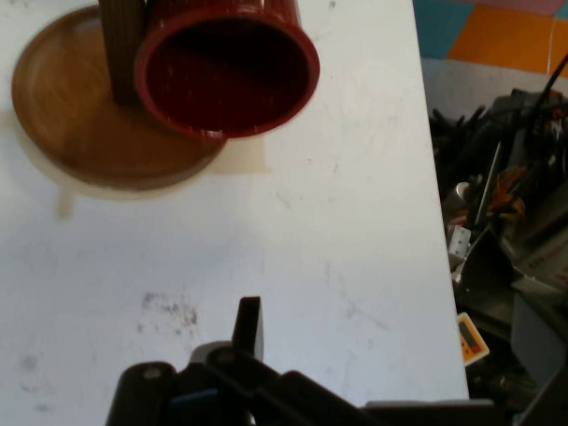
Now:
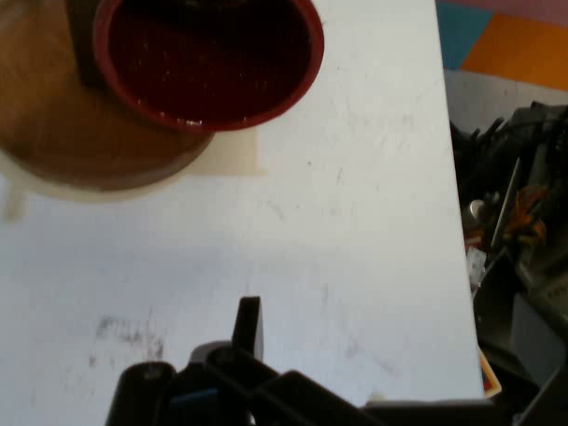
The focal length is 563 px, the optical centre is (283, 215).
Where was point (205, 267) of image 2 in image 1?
[226, 251]
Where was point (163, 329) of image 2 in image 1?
[196, 303]
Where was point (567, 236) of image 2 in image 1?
[544, 213]
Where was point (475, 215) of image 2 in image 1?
[461, 196]
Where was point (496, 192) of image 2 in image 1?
[479, 175]
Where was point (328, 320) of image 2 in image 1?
[330, 291]
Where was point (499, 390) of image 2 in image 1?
[487, 352]
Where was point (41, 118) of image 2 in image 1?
[84, 133]
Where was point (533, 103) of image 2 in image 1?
[514, 90]
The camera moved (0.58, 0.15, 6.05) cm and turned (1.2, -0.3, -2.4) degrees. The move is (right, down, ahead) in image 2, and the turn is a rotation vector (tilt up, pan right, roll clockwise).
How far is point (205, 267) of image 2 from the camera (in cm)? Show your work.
In image 1: (226, 251)
Lens distortion: small
Without the rotation = (226, 251) rotated by (-1.2, 0.3, 2.4) degrees = (227, 260)
Disparity in x = 227 − 205 = 22 px
Pixels from centre = 227 − 283 = -56 px
Depth = (focal length × move right − pixels from centre × move ahead) / disparity = (563 × 0.58 − (-56) × 6.05) / 22 = (326.54 − (-338.8)) / 22 = 665.34 / 22 = 30.2 cm
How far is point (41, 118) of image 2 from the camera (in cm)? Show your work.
In image 1: (84, 133)
Lens distortion: small
Without the rotation = (84, 133) rotated by (-1.2, 0.3, 2.4) degrees = (91, 137)
Disparity in x = 91 − 41 = 50 px
Pixels from centre = 91 − 283 = -192 px
Depth = (focal length × move right − pixels from centre × move ahead) / disparity = (563 × 0.58 − (-192) × 6.05) / 50 = (326.54 − (-1161.6)) / 50 = 1488.14 / 50 = 29.8 cm
